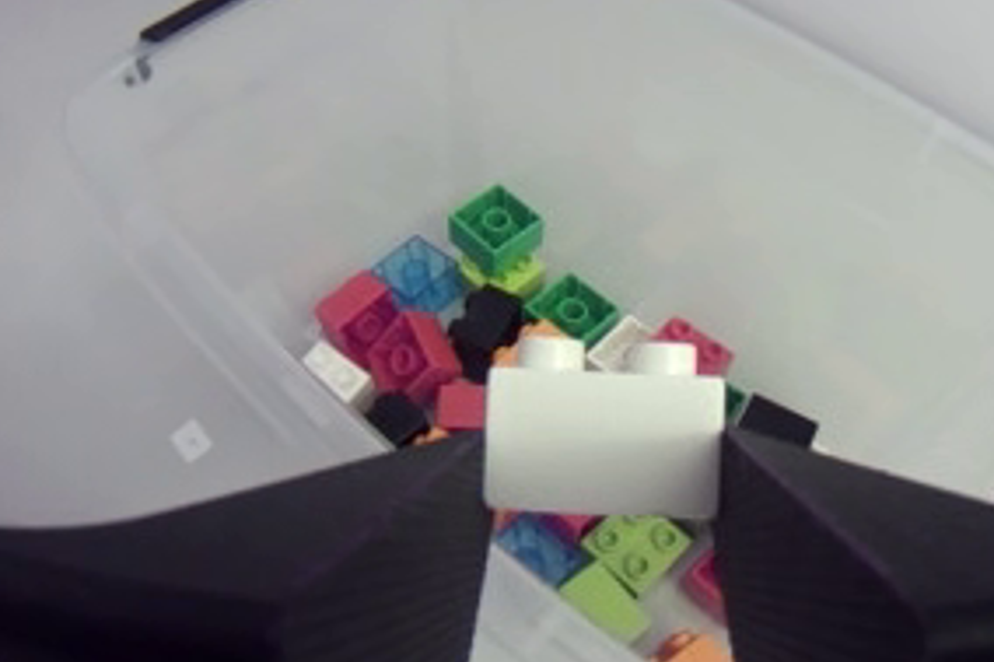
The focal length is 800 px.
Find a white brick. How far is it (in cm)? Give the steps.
Pixel: (600, 436)
Edge pixels: (486, 422), (720, 434)
Apparent size = sqrt((720 - 486)^2 + (434 - 422)^2) = 234 px
Real size ≈ 3.0 cm
Distance from the camera = focal length * real size / apparent size = 800 * 3.0 / 234 = 10.3 cm
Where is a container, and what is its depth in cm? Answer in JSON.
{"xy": [890, 225], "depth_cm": 25.0}
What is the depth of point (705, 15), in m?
0.26
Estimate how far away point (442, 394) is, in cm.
31.4
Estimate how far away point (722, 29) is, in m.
0.26
